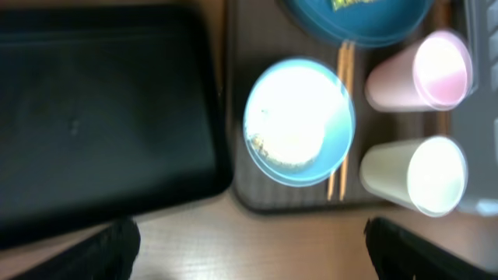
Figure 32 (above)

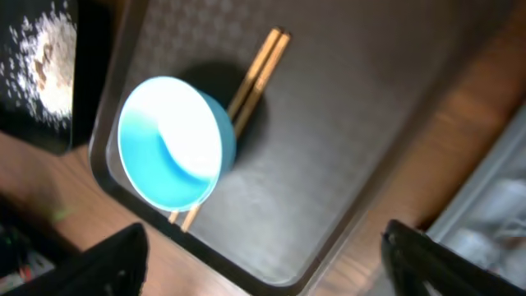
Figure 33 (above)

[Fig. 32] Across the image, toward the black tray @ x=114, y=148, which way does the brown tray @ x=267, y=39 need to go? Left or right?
left
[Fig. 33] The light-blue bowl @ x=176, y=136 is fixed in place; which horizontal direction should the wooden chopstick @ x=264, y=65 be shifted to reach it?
left
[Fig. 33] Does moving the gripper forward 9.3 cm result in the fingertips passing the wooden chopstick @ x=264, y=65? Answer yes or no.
no
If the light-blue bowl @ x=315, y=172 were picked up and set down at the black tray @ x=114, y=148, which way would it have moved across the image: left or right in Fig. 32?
left
